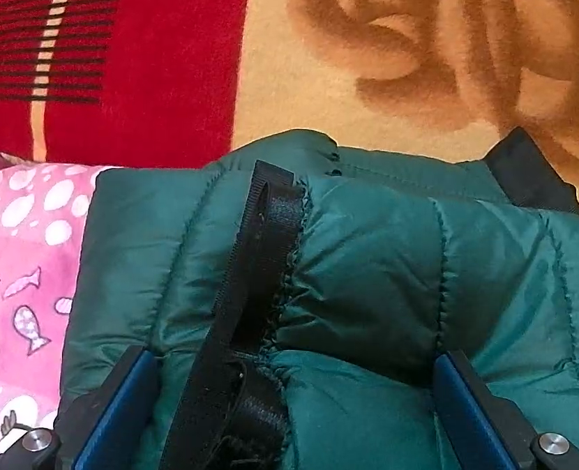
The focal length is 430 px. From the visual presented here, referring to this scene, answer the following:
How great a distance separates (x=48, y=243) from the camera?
0.178m

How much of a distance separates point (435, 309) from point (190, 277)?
0.220ft

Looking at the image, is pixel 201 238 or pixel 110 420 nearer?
pixel 110 420

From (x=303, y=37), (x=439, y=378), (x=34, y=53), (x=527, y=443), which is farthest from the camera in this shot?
(x=34, y=53)

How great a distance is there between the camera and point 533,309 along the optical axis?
0.107 meters

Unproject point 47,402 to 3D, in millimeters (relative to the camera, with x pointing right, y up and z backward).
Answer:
(-82, -56, -121)

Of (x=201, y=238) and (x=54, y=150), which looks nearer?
(x=201, y=238)

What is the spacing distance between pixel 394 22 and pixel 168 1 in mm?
126

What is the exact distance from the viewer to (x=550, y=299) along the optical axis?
107mm

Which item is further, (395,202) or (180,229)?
(180,229)

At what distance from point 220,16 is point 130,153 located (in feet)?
0.302

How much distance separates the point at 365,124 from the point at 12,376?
0.634 feet

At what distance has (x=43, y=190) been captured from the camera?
202 mm

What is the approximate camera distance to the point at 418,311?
10.3 centimetres

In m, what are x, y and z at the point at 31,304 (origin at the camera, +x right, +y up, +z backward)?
(-0.107, -0.028, -0.154)

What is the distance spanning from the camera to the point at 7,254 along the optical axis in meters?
0.173

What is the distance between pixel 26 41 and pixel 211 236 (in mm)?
228

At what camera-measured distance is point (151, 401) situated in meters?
0.097

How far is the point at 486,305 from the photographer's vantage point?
107 millimetres

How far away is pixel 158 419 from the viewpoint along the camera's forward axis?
0.095 m

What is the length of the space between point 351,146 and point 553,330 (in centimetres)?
12.6

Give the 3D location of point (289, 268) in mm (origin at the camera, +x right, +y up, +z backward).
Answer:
(0, -7, -93)

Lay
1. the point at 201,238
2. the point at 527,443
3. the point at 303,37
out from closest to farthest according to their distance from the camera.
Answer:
1. the point at 527,443
2. the point at 201,238
3. the point at 303,37
